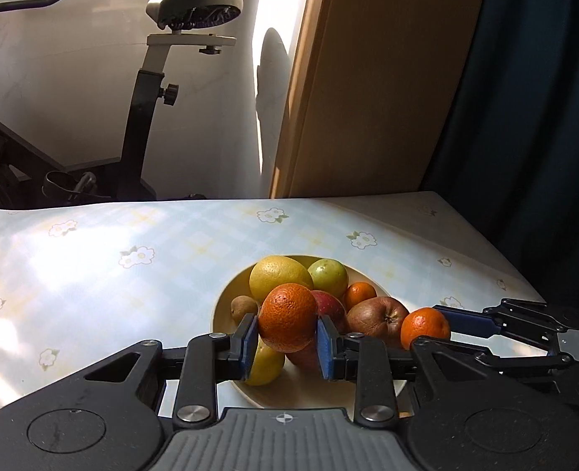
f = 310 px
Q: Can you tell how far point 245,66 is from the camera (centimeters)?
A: ~73.4 centimeters
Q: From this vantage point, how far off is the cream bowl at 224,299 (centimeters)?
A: ~29.1 centimeters
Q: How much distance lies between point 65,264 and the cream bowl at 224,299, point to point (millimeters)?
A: ~213 millimeters
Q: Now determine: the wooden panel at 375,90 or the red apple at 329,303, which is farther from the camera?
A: the wooden panel
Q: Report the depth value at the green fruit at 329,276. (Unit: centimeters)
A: ~31.8 centimeters
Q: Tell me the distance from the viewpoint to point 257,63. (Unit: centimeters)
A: ~64.8 centimeters
